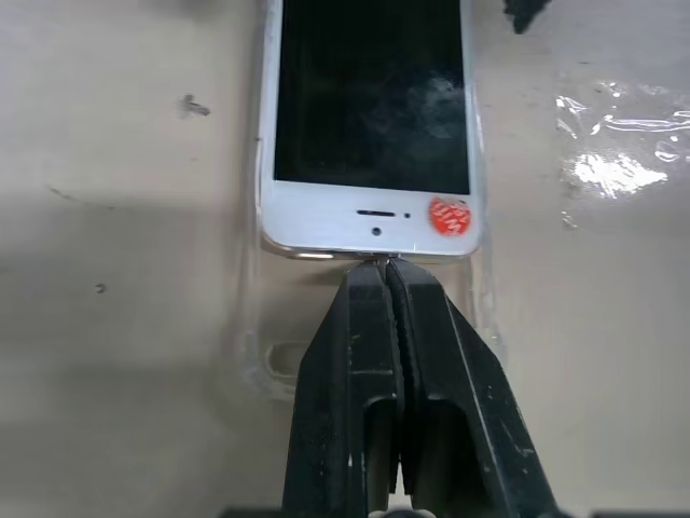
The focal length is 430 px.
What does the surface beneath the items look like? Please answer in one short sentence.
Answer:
The surface is flat and greyish beige, with a few small dark marks or bits on it.
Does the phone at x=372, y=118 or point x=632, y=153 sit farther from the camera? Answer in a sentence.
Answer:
Seen from the camera, of the phone at x=372, y=118 and point x=632, y=153 the further one is point x=632, y=153.
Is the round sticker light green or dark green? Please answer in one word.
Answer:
Red
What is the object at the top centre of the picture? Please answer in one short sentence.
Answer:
It is a white smartphone with a dark screen.
